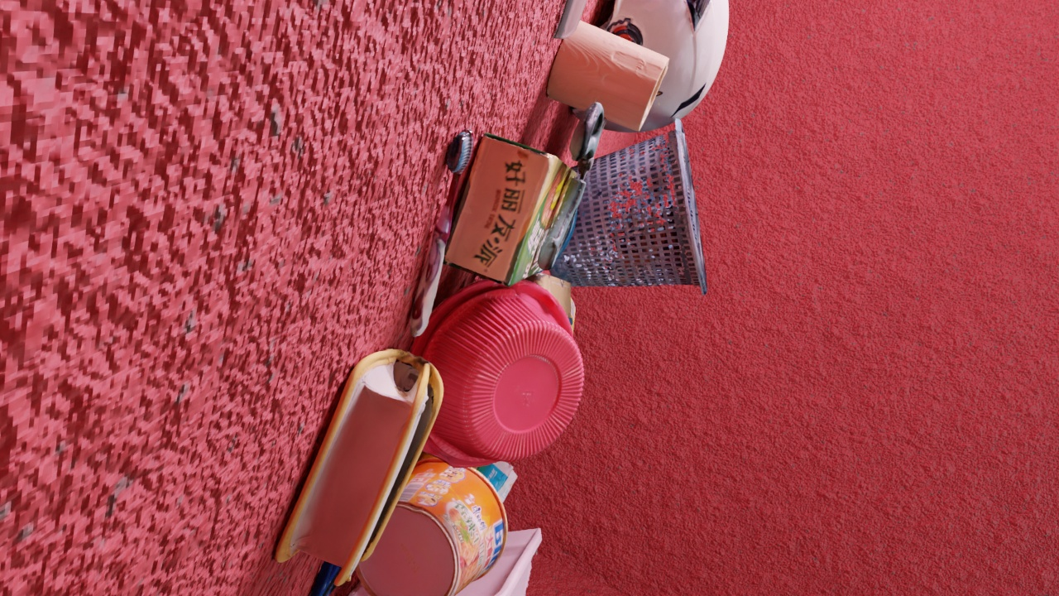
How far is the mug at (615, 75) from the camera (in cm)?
80.2
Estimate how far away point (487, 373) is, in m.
0.673
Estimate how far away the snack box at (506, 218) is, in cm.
71.8
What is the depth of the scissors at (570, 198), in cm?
70.2
